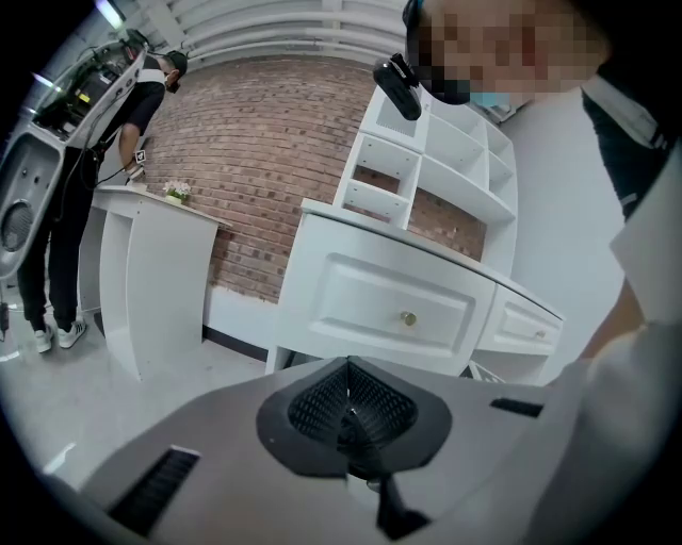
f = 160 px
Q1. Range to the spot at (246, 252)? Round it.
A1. ~83 centimeters.

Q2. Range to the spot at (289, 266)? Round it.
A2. ~23 centimeters.

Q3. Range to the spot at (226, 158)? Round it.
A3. ~78 centimeters.

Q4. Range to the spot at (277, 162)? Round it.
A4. ~81 centimeters.

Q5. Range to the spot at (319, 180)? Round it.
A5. ~84 centimeters.

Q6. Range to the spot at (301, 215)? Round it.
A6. ~84 centimeters.

